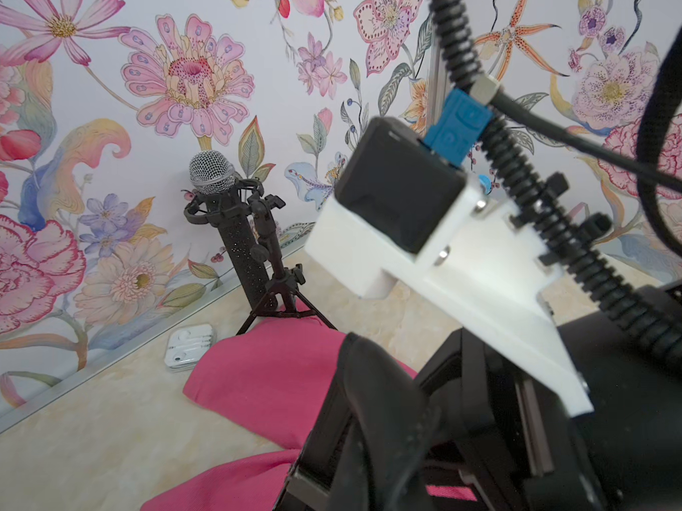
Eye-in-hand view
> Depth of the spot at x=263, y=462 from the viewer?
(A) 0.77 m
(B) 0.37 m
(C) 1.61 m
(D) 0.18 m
B
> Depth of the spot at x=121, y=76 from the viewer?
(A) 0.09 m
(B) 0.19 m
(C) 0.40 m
C
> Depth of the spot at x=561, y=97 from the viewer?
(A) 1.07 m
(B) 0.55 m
B
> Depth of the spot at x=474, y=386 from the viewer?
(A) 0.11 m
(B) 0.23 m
A
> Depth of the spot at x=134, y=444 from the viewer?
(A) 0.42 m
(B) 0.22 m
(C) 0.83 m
A
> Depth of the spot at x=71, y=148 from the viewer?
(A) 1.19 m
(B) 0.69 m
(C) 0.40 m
C
